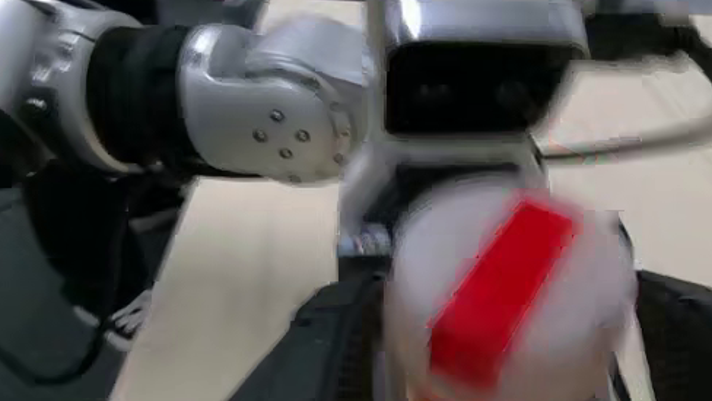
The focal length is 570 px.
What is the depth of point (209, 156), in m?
0.24
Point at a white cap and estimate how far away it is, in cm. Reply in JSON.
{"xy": [511, 286], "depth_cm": 8.3}
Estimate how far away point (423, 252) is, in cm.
9.0
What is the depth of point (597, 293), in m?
0.09
